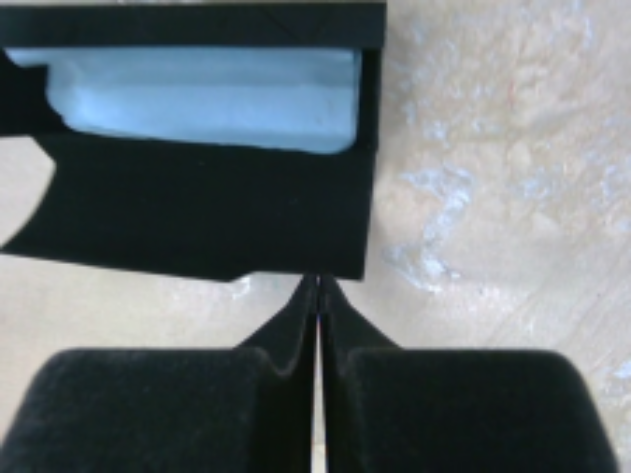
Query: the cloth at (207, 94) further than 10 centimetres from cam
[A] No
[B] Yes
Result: B
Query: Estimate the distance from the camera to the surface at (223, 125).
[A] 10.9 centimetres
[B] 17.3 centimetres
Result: B
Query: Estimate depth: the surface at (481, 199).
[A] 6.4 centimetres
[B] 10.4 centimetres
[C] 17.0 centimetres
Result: C
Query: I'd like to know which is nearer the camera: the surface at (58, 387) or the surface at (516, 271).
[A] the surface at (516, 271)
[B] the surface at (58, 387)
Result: B
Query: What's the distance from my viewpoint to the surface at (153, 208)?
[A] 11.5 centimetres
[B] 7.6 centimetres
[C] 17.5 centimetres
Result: C
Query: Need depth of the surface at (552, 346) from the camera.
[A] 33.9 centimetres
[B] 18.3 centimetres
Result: B
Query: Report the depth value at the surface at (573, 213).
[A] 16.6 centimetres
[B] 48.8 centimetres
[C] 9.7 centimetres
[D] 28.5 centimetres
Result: A
